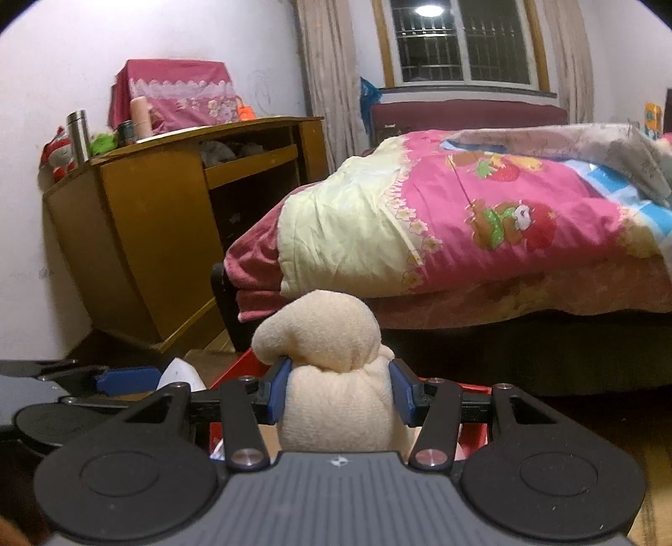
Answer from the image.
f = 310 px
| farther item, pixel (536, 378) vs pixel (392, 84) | Pixel (392, 84) |
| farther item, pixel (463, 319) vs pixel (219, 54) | Pixel (219, 54) |
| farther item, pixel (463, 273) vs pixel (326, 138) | Pixel (326, 138) |
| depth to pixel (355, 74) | 2.13 m |
